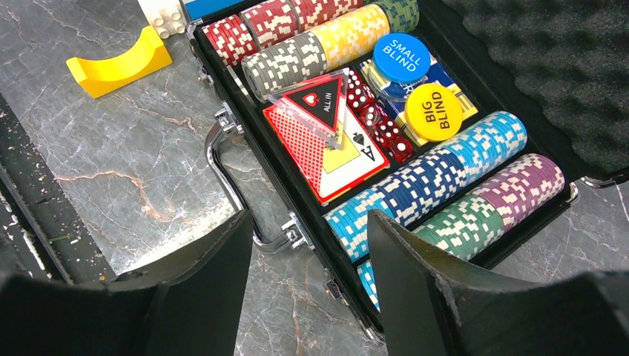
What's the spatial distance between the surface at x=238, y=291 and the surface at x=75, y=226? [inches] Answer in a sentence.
It comes to 8.0 inches.
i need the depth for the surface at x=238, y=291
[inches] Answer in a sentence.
I'd estimate 4.7 inches.
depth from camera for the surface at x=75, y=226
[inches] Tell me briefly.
Estimated at 9.8 inches.
